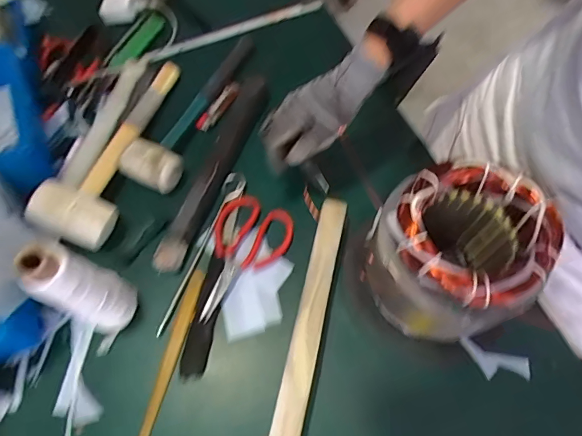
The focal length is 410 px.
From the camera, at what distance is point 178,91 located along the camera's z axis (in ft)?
2.024

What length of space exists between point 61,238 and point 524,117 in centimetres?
52.0

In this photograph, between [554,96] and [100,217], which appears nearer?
[554,96]

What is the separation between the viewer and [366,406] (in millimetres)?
434

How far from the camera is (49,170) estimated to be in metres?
0.532

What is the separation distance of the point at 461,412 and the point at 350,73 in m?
0.379

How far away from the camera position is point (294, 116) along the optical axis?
43.5 centimetres

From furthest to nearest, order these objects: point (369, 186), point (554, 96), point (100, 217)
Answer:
point (369, 186) → point (100, 217) → point (554, 96)

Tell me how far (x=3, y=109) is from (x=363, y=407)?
22.34 inches

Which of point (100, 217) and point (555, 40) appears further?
point (100, 217)

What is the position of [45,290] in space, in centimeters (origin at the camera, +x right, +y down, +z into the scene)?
(-20.9, 6.2, 34.9)

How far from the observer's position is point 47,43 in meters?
0.672

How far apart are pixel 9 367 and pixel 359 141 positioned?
500 mm

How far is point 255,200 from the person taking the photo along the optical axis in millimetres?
531

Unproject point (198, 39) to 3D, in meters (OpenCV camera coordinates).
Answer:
(-0.148, -0.286, 0.661)

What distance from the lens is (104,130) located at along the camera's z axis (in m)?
0.581

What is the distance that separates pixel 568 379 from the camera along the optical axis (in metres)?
0.464

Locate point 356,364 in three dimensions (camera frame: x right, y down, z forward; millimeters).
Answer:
(71, 159, 448)

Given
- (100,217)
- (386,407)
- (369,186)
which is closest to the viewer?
(386,407)

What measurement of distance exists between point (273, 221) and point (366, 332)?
0.176 meters

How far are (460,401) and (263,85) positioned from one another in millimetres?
463

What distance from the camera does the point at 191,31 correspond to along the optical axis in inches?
26.15

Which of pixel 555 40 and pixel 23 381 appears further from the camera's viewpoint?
pixel 23 381
